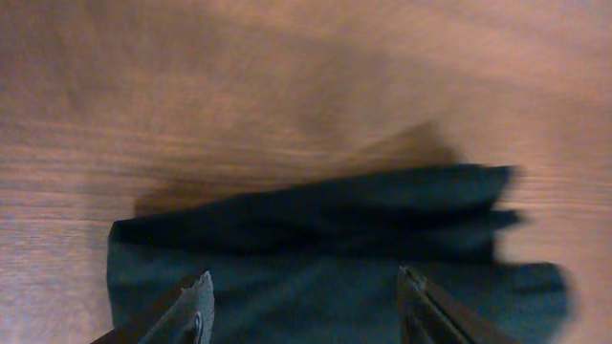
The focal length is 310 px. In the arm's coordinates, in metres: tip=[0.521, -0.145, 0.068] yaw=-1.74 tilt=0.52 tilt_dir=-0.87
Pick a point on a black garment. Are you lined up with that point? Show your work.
Black garment: at (302, 247)
Going straight down, the gripper lands at: (256, 226)
Offset right in the image ≈ 0.026 m
Offset up in the image ≈ -0.014 m
Image right, in the arm's axes = (cos(yaw), sin(yaw)) = (cos(-1.74), sin(-1.74)) = (-0.168, -0.986)
Image up, in the arm's axes = (-sin(yaw), cos(yaw)) = (0.986, -0.168)
Move = offset right × image right + offset up × image up = 0.026 × (-0.168, -0.986) + (-0.014) × (0.986, -0.168) = (-0.018, -0.023) m
Target = tip + move = (0.521, -0.145) + (-0.018, -0.023) = (0.503, -0.168) m
Length of the move = √((-0.018)² + (-0.023)²) = 0.029 m
Lined up (within 0.02 m)? 0.029 ≥ 0.02, so no
